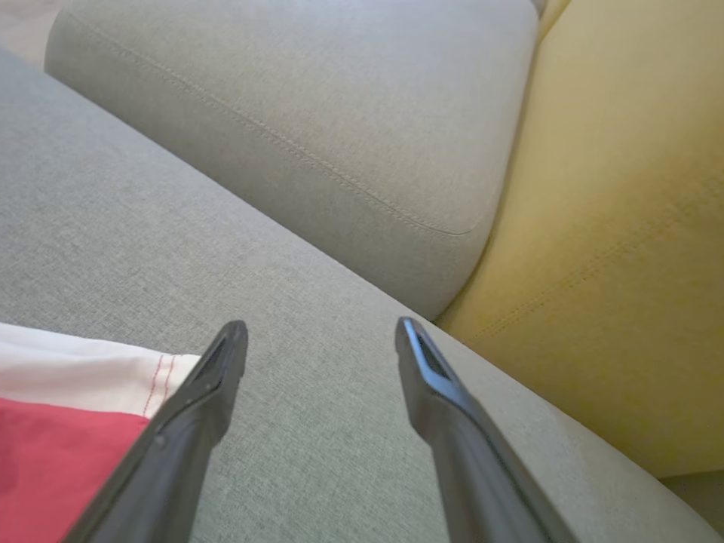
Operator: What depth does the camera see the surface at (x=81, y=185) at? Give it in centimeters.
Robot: I'd estimate 22.5 cm.
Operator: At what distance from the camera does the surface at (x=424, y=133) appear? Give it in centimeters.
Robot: It's about 40.6 cm away.
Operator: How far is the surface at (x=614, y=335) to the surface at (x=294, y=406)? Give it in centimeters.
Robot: About 27.7 cm, straight-line.
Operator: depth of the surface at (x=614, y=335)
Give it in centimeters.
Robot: The depth is 32.4 cm.
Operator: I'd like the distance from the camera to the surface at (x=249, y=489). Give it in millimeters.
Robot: Roughly 156 mm.
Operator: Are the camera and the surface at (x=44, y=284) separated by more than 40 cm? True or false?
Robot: False.
